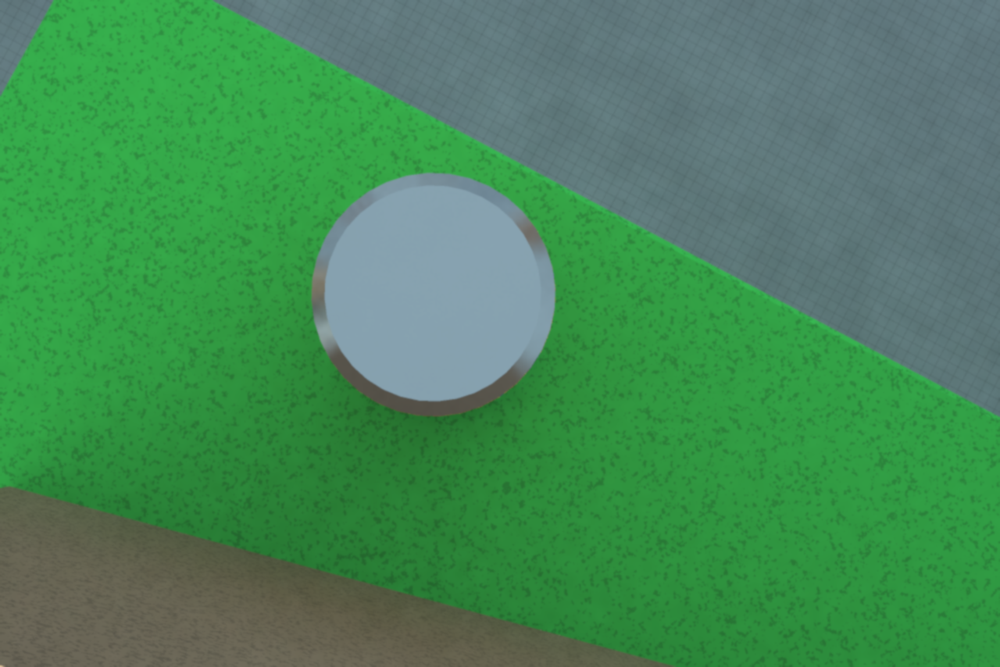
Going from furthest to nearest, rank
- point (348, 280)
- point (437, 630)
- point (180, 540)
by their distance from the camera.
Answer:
1. point (180, 540)
2. point (437, 630)
3. point (348, 280)

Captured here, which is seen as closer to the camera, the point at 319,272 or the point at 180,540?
the point at 319,272

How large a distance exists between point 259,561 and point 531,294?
0.530 ft

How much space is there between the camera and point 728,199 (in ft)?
3.772

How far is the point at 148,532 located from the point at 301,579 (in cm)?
5.7

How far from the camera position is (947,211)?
3.775 feet

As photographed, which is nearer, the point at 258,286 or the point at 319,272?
the point at 319,272

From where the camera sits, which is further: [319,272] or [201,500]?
[201,500]

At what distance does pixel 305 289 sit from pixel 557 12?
2.352 ft

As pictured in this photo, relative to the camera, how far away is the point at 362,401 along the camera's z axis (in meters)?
0.493

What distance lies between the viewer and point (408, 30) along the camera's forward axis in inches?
45.42

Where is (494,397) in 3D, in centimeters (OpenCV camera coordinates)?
(-0.2, 1.7, 37.5)

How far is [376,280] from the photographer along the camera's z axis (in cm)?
37.2

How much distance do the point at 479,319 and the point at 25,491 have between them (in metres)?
0.207

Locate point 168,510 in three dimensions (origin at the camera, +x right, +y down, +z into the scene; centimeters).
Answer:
(-11.7, 6.2, 49.1)

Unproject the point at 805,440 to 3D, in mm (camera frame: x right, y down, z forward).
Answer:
(108, 38, 493)

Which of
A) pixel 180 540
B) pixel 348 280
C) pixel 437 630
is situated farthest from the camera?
pixel 180 540

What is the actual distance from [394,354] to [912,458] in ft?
0.710

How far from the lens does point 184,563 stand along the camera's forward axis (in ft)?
1.419

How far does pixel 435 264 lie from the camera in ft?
1.223

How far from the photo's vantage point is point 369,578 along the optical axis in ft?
1.608

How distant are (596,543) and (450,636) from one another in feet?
0.263

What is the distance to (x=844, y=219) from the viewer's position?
1.150 m
